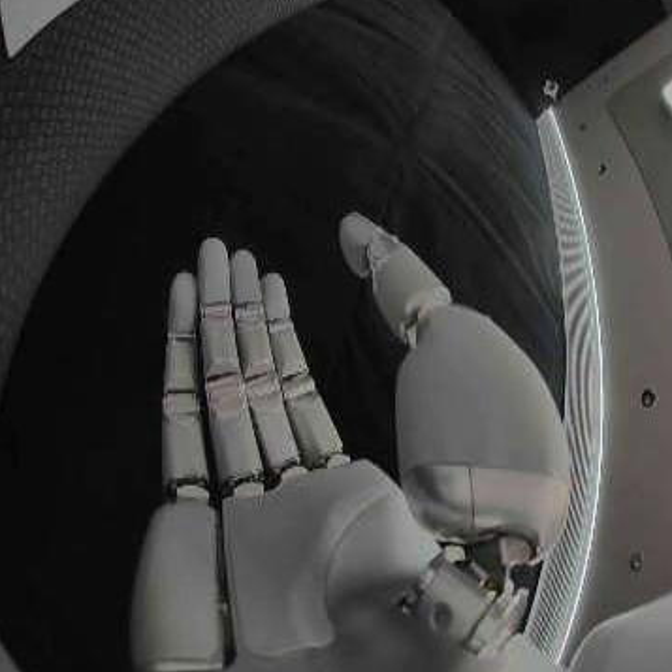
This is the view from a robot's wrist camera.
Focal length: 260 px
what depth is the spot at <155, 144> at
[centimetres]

21.2 centimetres.

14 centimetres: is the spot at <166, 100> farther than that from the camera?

Yes.

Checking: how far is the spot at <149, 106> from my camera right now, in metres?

0.183 metres.

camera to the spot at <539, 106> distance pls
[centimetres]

173.6 centimetres.

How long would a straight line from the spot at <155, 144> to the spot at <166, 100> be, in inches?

1.7 inches.

